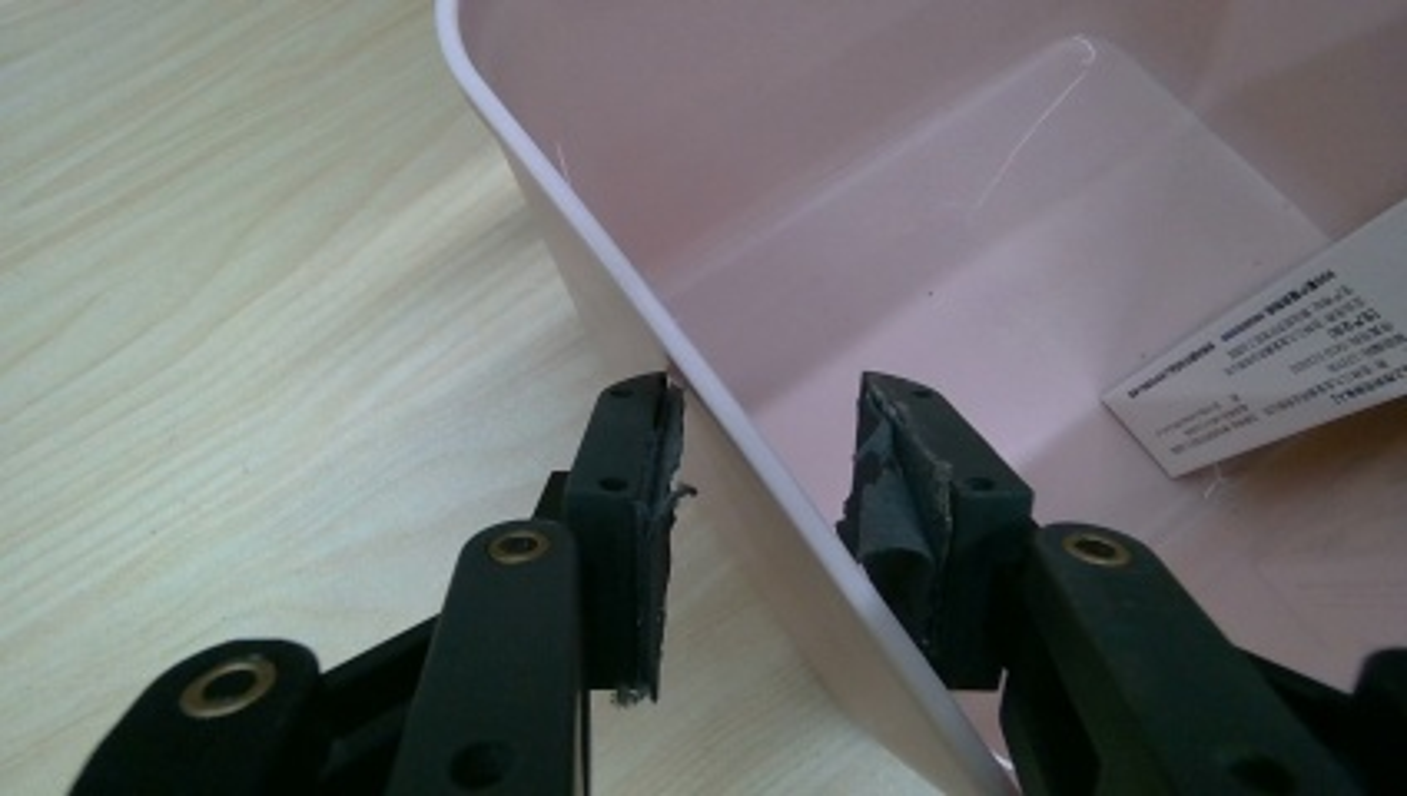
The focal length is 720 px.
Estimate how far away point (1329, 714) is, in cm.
6.2
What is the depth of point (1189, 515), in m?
0.197
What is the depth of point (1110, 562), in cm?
6.7
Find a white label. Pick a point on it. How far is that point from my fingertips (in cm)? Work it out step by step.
Where the fingertips would meet: at (764, 446), depth: about 11.4 cm
White label: at (1295, 359), depth: about 15.1 cm
Forward = object depth - fingertip depth = 15.1 - 11.4 = 3.7 cm
Right of the fingertips: about 11.6 cm
Down from the fingertips: about -1.6 cm
Straight-line distance = sqrt(forward^2 + right^2 + down^2) = sqrt(3.7^2 + 11.6^2 + (-1.6)^2) = 12.3 cm
